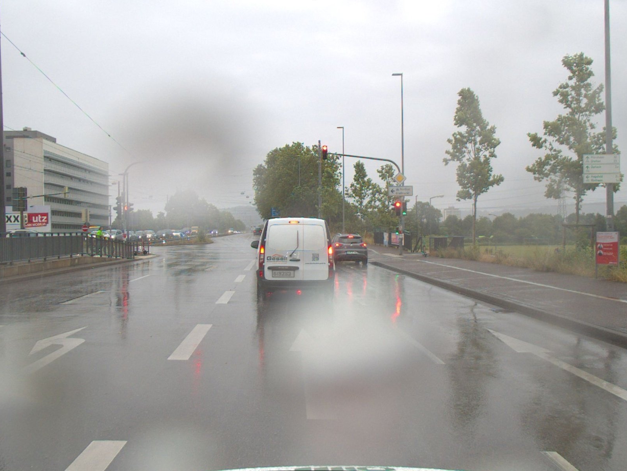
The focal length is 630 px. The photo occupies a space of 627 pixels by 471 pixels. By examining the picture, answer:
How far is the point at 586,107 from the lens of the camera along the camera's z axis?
22298 millimetres

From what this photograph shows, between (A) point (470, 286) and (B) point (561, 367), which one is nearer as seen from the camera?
(B) point (561, 367)

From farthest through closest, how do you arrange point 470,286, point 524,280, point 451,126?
point 451,126 > point 524,280 > point 470,286

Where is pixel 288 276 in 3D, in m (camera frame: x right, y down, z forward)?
(-0.54, 0.85, 13.61)

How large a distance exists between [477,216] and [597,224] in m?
11.9

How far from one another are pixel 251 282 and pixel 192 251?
170ft

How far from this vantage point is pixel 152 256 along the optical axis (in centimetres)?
3876

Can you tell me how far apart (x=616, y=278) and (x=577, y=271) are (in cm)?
247

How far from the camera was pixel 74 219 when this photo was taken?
61070 mm

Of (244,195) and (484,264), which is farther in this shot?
(484,264)

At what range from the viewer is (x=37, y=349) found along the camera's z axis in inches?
316

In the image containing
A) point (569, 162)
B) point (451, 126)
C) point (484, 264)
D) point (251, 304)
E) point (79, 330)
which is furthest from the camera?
point (451, 126)

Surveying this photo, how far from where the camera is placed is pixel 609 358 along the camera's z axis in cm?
774

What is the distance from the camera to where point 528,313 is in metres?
11.9

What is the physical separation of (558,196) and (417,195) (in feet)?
57.6

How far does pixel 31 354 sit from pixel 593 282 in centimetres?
1340

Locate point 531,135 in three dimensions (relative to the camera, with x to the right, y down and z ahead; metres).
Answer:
(7.80, -3.43, 22.69)

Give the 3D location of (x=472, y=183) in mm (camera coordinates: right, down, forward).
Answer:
(8542, -2661, 34095)

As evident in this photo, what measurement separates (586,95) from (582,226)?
4.43m

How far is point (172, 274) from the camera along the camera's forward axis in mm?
63810

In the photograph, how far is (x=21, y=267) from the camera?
19.7 metres

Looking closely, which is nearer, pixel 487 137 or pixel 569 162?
pixel 569 162

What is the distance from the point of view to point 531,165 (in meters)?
22.1
